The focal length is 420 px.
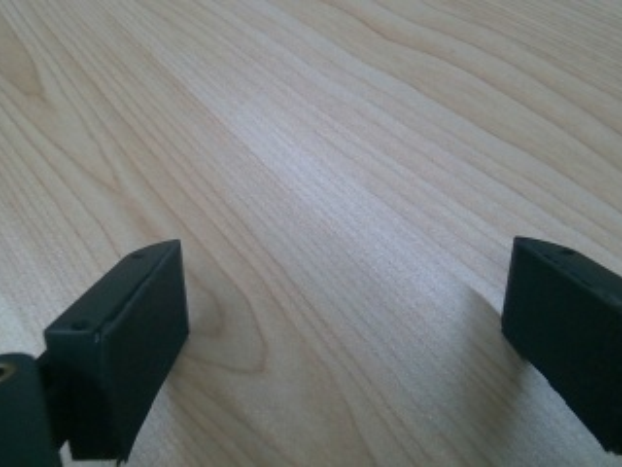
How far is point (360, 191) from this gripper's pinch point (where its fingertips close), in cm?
2.3

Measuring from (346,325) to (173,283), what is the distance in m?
0.04

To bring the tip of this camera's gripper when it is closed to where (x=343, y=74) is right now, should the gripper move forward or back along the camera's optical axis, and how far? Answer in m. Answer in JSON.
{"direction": "forward", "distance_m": 0.031}

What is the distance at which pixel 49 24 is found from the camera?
15.7 cm

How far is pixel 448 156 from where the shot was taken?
12.7 cm

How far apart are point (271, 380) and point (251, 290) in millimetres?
22

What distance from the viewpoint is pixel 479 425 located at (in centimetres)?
9.1

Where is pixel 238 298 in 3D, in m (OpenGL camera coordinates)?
(-0.018, -0.016, -0.105)

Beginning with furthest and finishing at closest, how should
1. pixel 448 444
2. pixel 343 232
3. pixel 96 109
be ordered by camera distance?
pixel 96 109
pixel 343 232
pixel 448 444

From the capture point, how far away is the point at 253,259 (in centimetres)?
11.0

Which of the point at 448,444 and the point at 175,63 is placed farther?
the point at 175,63

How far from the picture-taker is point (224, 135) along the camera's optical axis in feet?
0.43

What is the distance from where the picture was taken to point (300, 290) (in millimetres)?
106

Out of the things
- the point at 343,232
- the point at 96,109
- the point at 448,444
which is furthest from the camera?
the point at 96,109

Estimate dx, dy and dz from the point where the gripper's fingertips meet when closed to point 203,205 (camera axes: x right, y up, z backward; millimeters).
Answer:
(-38, 16, -5)

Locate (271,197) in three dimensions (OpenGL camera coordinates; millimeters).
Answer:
(-11, 10, -120)

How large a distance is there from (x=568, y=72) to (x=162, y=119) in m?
0.14

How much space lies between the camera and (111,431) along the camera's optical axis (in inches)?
2.46

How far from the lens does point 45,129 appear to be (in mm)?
131

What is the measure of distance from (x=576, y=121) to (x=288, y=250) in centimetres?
10.2

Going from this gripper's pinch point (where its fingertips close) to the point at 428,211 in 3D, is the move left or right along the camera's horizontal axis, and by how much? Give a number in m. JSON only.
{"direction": "right", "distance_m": 0.025}

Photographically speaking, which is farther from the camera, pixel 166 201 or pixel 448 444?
pixel 166 201

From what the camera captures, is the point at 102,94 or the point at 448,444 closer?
the point at 448,444

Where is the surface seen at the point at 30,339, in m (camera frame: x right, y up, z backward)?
(-0.067, -0.025, -0.099)

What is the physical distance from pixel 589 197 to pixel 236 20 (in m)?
0.13

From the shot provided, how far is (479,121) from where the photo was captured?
0.441 ft
